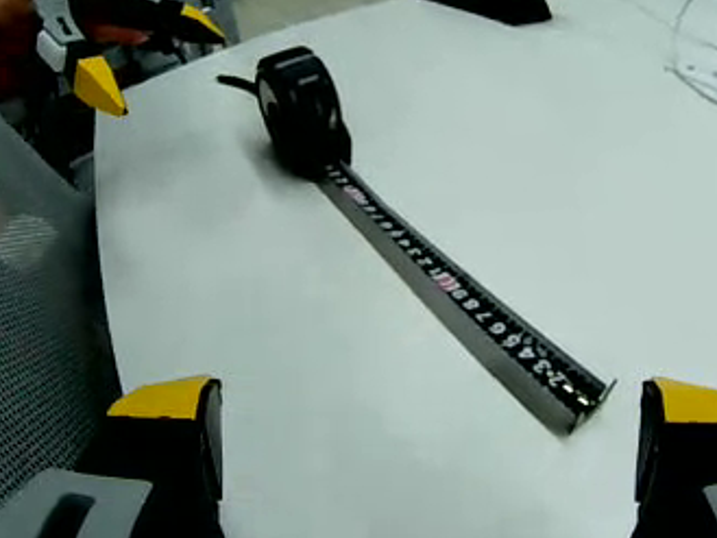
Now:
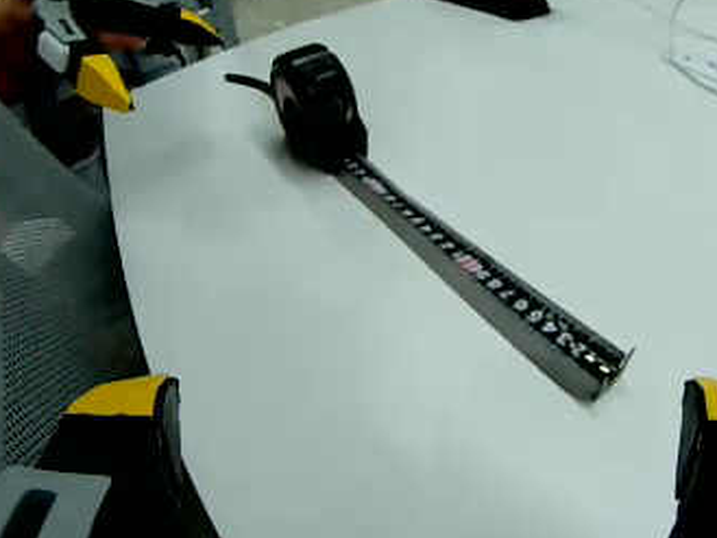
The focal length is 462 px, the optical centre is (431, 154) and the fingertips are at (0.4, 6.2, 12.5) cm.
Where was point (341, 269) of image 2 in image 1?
[315, 281]
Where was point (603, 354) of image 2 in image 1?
[582, 384]
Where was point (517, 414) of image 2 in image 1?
[487, 443]
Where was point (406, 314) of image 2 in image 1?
[378, 332]
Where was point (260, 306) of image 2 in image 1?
[232, 315]
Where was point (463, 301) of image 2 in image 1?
[438, 321]
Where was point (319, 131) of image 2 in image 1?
[301, 137]
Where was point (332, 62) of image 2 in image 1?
[315, 66]
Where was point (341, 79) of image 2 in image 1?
[324, 84]
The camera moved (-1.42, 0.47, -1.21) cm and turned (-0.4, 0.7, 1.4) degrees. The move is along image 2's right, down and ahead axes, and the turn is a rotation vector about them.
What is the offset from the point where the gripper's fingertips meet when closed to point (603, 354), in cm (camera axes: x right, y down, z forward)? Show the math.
Match in image 1: (582, 384)
Lens distortion: too large to triangulate
Depth ≈ 19.3 cm
Right of the camera ≈ 8.1 cm
Down from the camera ≈ 9.4 cm
From the fingertips = (right, down, depth) - fingertips = (8.1, 9.4, 19.3) - (0.4, 6.2, 12.5) = (7.7, 3.2, 6.8) cm
Between the fingers? no
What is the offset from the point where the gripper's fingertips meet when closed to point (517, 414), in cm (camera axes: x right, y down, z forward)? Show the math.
Match in image 1: (487, 443)
Lens distortion: too large to triangulate
Depth ≈ 18.1 cm
Right of the camera ≈ 3.8 cm
Down from the camera ≈ 11.7 cm
From the fingertips = (right, down, depth) - fingertips = (3.8, 11.7, 18.1) - (0.4, 6.2, 12.5) = (3.4, 5.5, 5.6) cm
Between the fingers? no
